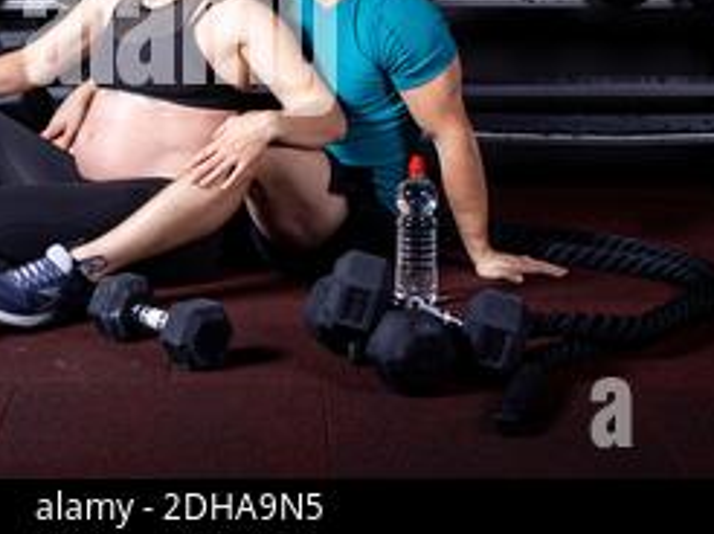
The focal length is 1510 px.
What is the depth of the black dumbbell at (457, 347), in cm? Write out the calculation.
Edge pixels: (365, 356), (529, 325)
Actual size ≈ 21.5 cm
Size in the image = √((529 − 365)² + (356 − 325)²) = 167 px
Depth = focal length × actual size ÷ size in the image = 1510 × 21.5 ÷ 167 = 194.4 cm
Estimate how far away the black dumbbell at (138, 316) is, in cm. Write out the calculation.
Edge pixels: (89, 299), (230, 345)
Actual size ≈ 20.4 cm
Size in the image = √((230 − 89)² + (345 − 299)²) = 148 px
Depth = focal length × actual size ÷ size in the image = 1510 × 20.4 ÷ 148 = 208.1 cm
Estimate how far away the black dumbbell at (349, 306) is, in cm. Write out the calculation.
Edge pixels: (373, 254), (324, 346)
Actual size ≈ 14.1 cm
Size in the image = √((373 − 324)² + (346 − 254)²) = 104 px
Depth = focal length × actual size ÷ size in the image = 1510 × 14.1 ÷ 104 = 204.7 cm
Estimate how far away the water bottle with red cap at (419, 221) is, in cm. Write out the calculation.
Edge pixels: (415, 153), (415, 307)
Actual size ≈ 24.7 cm
Size in the image = 307 − 153 = 154 px
Depth = focal length × actual size ÷ size in the image = 1510 × 24.7 ÷ 154 = 242.2 cm
